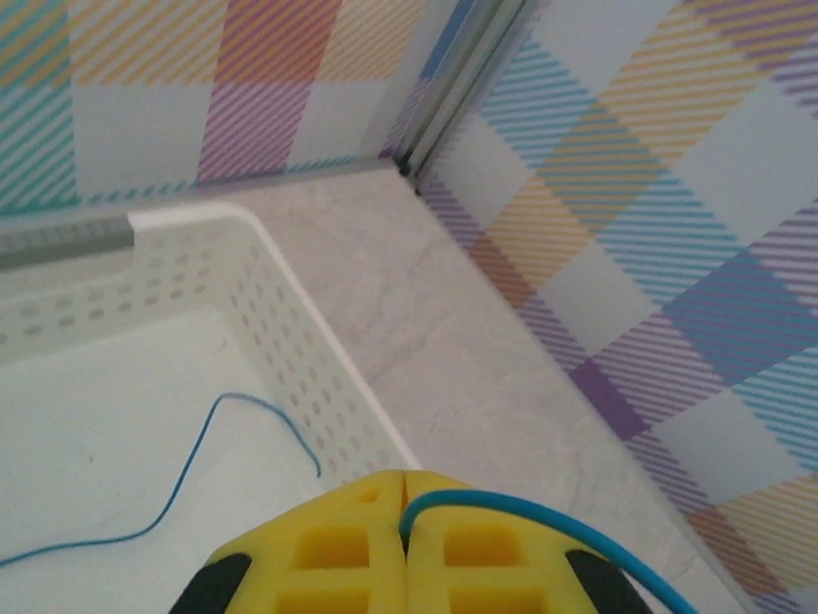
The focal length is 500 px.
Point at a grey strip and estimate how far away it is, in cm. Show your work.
Position in the image: (23, 248)
Opposite edges: (63, 225), (68, 258)
Size in the image = sqrt((68 - 63)^2 + (258 - 225)^2) = 33 px
Physical size ≈ 1.5 cm
Depth = focal length * physical size / size in the image = 500 * 1.5 / 33 = 22.7 cm
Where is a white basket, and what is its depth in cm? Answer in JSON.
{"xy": [123, 342], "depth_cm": 28.8}
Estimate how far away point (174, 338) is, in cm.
30.4
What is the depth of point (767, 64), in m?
0.351
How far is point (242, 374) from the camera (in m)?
0.310
